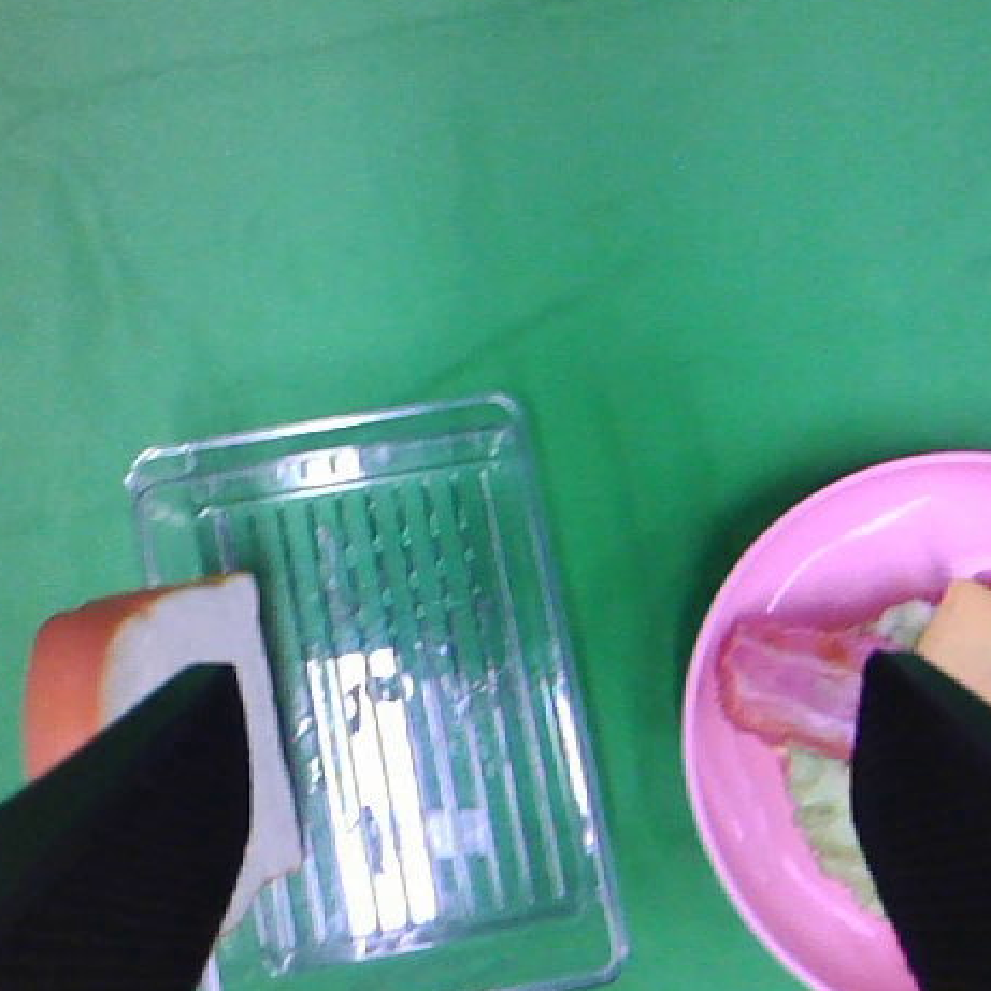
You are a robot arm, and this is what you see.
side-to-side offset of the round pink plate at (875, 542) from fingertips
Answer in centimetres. right: 12.8 centimetres
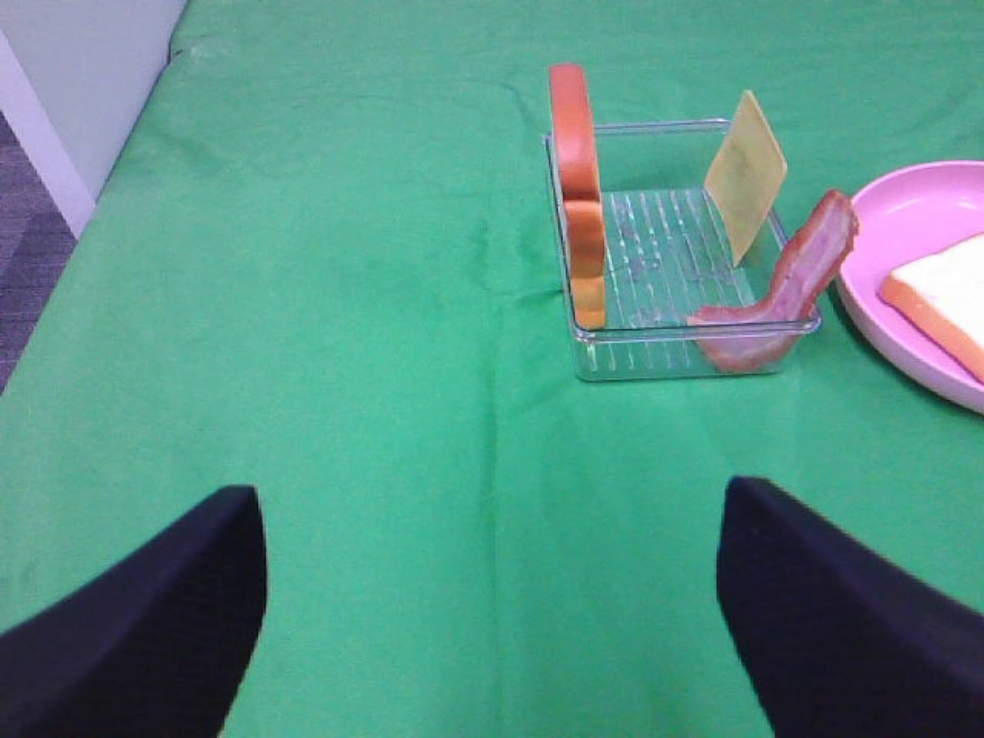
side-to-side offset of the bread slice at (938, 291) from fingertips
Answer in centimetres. right: 26.6 centimetres
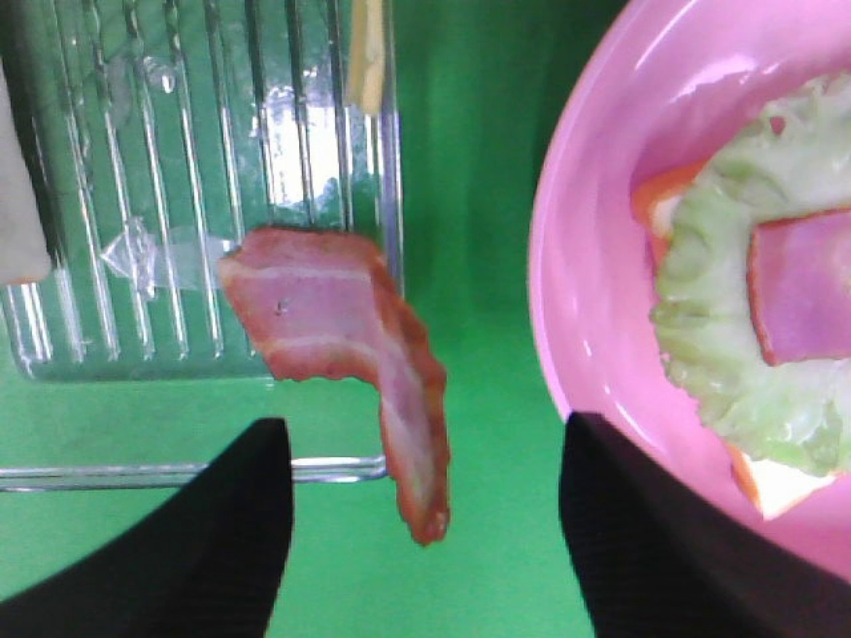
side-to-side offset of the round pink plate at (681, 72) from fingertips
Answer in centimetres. right: 7.1 centimetres
